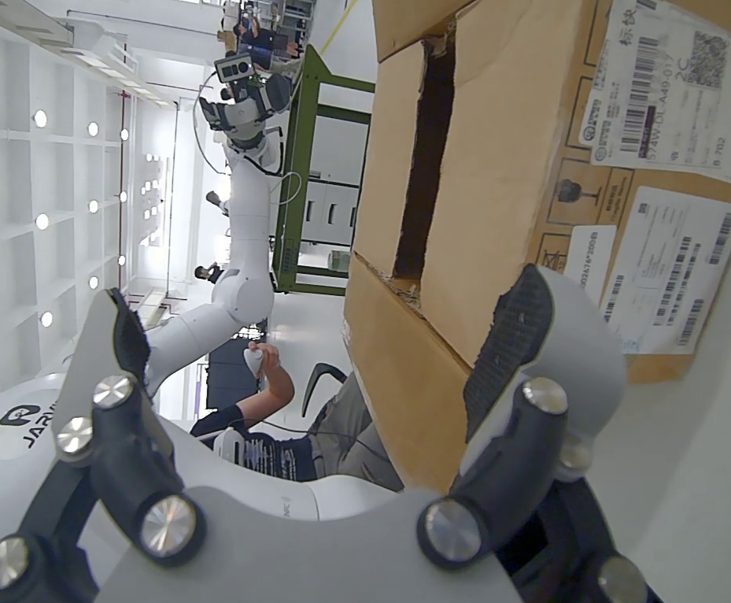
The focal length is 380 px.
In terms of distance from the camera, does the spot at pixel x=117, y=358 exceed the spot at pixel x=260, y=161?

no

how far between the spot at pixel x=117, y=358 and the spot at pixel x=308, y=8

It comes to 6.10 m.

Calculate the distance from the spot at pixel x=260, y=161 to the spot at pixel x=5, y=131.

5.86 m or so.

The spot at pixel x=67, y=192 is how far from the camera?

I'd say 5.40 m.

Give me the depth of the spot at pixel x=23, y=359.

5.02 m from the camera.

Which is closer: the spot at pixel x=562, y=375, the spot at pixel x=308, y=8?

Looks like the spot at pixel x=562, y=375.

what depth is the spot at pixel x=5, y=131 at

Around 4.02 m.

